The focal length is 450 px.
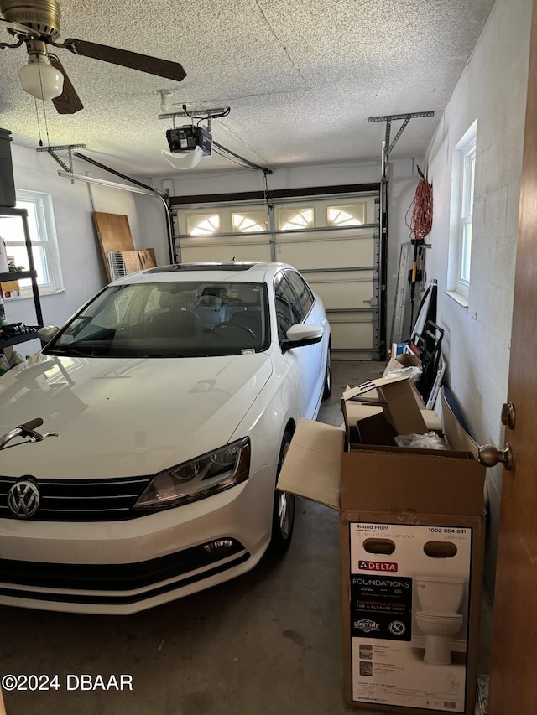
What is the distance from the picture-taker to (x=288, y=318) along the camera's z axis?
9.80ft

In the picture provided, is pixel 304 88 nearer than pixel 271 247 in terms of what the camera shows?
Yes

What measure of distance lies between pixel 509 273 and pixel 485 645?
1.47 meters

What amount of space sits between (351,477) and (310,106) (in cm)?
349

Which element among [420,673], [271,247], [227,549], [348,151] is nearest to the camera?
[420,673]

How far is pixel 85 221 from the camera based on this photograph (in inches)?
228

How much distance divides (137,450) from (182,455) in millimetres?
173

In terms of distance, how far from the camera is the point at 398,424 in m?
1.85

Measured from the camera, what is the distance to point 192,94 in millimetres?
3406

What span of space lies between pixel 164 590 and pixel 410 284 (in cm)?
533

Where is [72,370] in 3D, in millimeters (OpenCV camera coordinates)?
(-1043, 71, 2373)

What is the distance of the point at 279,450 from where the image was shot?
81.4 inches

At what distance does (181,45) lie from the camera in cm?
260

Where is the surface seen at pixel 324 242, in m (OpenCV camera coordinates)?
(0.81, -1.68, 6.51)

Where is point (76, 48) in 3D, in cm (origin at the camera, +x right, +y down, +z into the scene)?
(-81, -131, 189)

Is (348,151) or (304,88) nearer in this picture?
(304,88)

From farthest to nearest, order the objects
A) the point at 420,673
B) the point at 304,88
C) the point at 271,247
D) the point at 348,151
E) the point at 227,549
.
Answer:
1. the point at 271,247
2. the point at 348,151
3. the point at 304,88
4. the point at 227,549
5. the point at 420,673

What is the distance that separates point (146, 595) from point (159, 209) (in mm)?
6560

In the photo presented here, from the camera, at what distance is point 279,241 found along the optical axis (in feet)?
21.8

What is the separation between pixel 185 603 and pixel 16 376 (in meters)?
1.46

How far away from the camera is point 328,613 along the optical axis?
192cm

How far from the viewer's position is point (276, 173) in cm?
658

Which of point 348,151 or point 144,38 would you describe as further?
point 348,151
